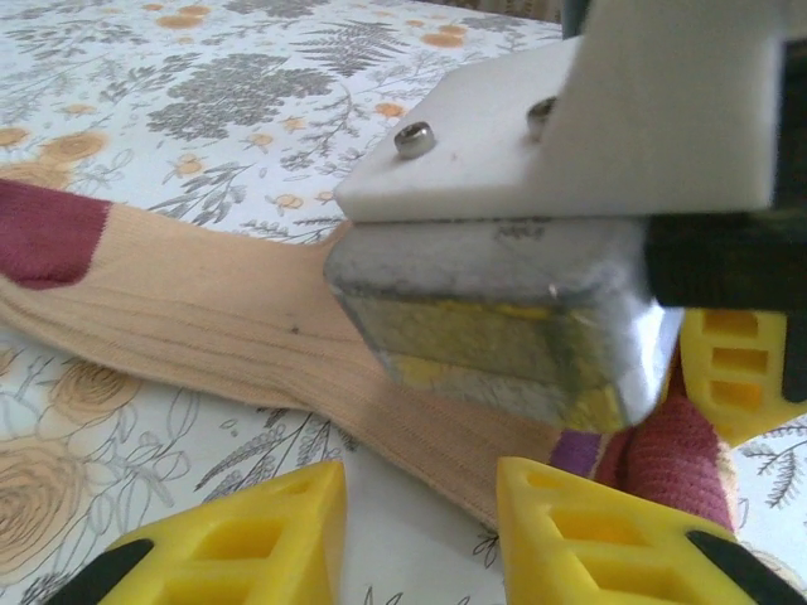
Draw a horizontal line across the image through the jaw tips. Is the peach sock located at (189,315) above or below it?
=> The peach sock located at (189,315) appears above the jaw tips in the image.
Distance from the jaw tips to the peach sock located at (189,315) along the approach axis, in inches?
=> Close to 3.1 in.
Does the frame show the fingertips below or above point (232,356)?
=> In the frame, the fingertips are below point (232,356).
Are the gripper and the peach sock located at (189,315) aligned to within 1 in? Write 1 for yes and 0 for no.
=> 0
